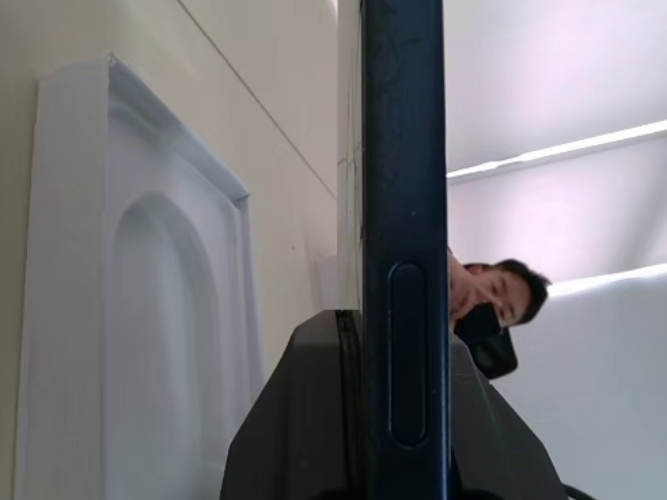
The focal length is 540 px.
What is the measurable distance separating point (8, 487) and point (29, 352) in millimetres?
32

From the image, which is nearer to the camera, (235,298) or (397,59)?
(397,59)

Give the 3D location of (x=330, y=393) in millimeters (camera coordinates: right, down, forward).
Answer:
(0, 19, 68)

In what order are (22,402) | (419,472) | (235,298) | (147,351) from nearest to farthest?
(419,472)
(22,402)
(147,351)
(235,298)

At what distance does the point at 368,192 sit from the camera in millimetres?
61

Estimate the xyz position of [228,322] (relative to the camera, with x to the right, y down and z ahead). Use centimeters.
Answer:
(-4.6, 3.2, 23.1)

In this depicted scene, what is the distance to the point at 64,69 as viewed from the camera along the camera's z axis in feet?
0.522

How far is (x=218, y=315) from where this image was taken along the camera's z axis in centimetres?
22.5

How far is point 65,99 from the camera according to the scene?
155mm

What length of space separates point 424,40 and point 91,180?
0.114 meters

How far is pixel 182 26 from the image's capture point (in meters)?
0.279

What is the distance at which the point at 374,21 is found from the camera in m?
0.063

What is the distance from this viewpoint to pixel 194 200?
229 mm

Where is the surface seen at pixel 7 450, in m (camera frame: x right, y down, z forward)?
(-0.071, 0.044, 0.111)

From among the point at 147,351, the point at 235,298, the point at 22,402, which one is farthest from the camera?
the point at 235,298

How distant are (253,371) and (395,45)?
0.638ft

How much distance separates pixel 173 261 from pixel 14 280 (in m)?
0.079

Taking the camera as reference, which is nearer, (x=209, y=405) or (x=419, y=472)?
(x=419, y=472)

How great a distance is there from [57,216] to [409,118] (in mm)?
115

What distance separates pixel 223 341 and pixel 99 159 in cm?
9.9

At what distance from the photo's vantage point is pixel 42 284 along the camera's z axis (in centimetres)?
13.3

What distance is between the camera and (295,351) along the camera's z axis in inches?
2.97

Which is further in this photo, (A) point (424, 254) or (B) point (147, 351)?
(B) point (147, 351)
